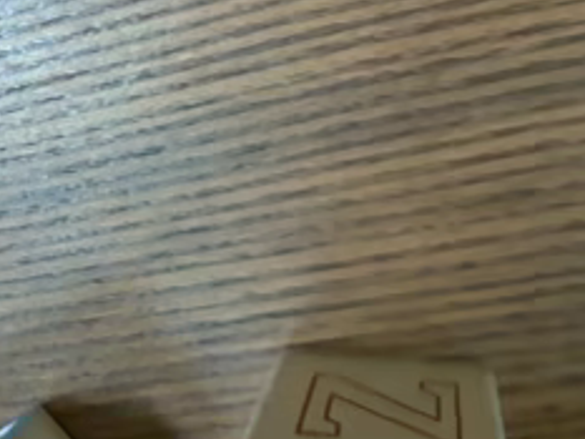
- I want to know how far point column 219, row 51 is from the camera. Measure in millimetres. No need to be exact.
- 105 mm
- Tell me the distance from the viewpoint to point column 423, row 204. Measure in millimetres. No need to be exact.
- 105 mm
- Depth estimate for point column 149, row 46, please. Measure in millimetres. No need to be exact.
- 106 mm
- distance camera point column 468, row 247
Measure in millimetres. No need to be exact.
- 105 mm
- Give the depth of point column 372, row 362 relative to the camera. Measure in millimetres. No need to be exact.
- 110 mm
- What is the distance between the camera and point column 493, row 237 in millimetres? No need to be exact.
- 104 mm
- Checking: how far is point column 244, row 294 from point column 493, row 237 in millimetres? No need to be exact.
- 35 mm
